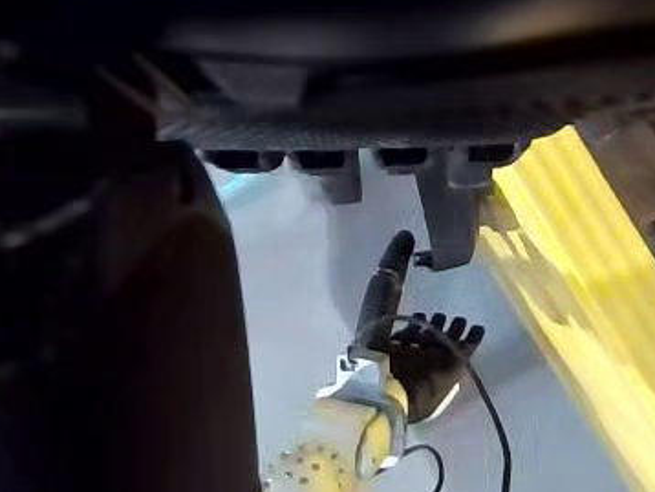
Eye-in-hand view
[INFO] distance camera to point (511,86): 6.0cm
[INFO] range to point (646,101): 6.6cm
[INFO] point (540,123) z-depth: 7.0cm
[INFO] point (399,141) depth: 7.6cm
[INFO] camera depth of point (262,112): 6.6cm
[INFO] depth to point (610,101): 6.4cm
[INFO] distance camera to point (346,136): 7.4cm
